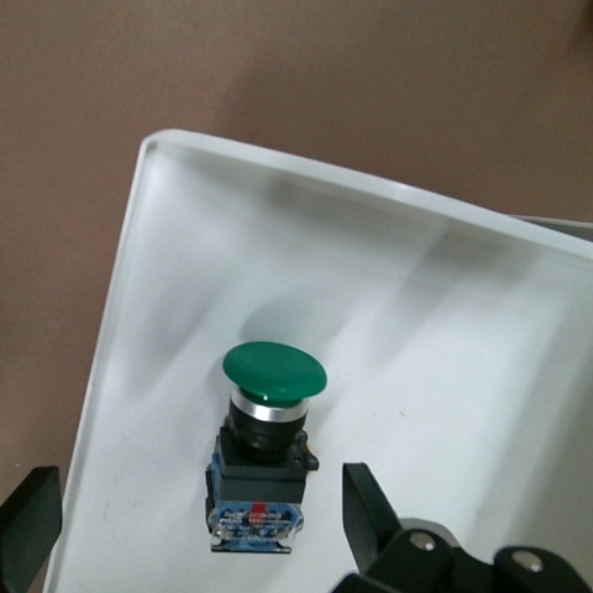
(1) Is the gap between the fingertips and the green-capped button located at x=267, y=445 smaller than 0.65 in? (Y/N)
Solution: N
